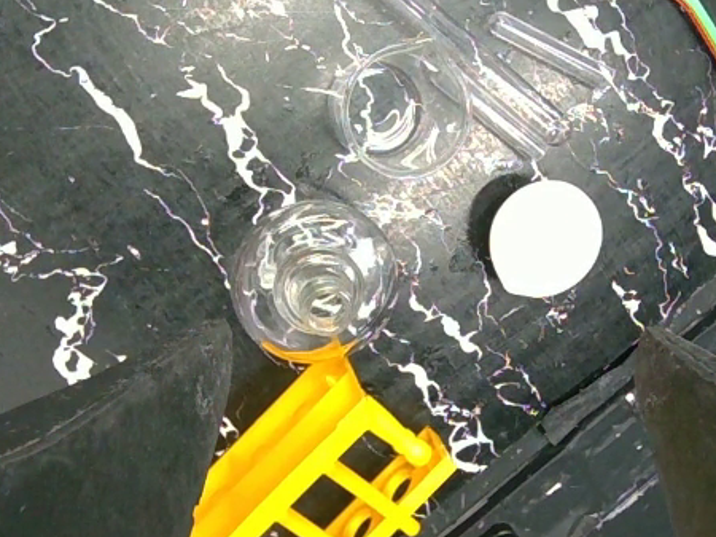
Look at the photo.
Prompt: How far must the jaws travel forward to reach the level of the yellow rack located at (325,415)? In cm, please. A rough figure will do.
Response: 7 cm

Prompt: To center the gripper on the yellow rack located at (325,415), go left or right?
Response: left

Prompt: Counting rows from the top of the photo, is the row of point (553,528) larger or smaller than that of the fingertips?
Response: larger

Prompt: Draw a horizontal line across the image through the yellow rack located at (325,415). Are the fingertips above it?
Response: yes

